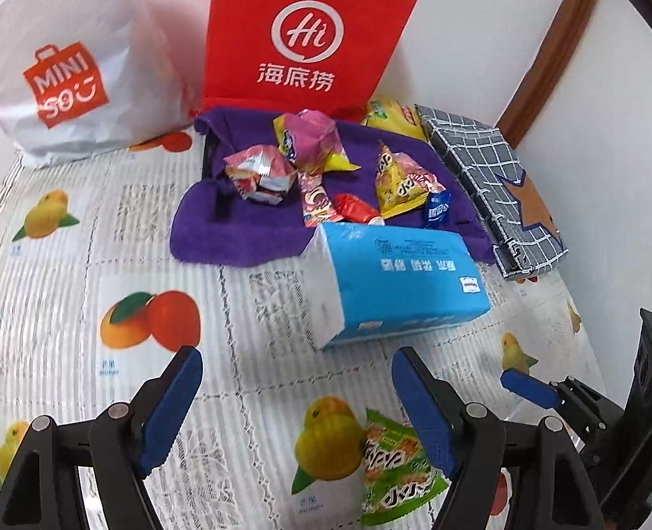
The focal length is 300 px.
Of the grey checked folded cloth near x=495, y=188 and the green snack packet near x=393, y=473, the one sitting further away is the grey checked folded cloth.
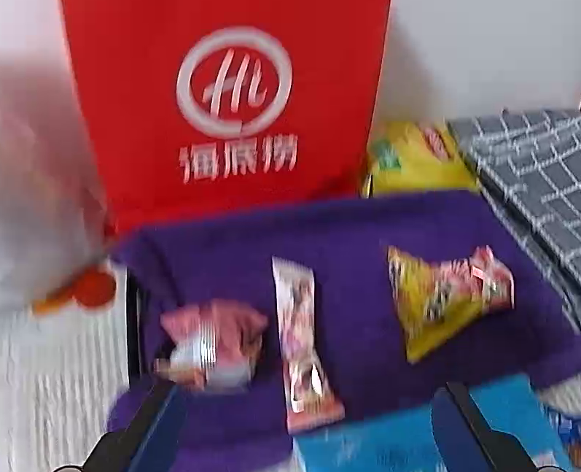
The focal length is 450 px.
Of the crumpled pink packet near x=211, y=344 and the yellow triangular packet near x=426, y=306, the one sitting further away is the yellow triangular packet.
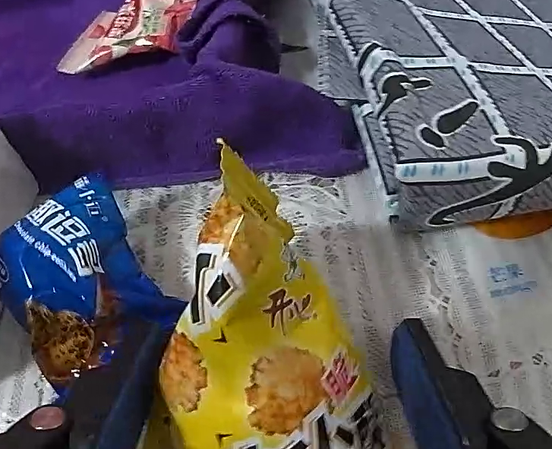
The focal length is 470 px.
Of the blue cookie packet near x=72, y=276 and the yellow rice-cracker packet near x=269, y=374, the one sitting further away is the blue cookie packet.
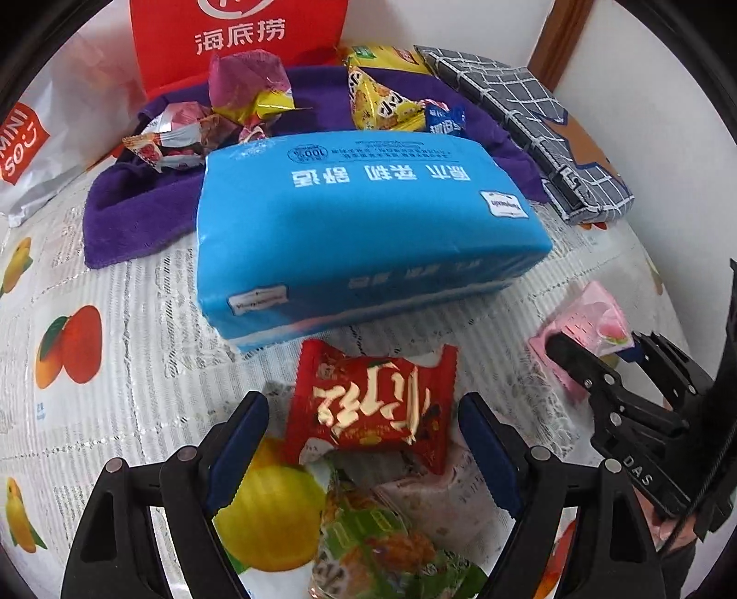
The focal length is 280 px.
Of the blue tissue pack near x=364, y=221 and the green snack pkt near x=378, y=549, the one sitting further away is the blue tissue pack.
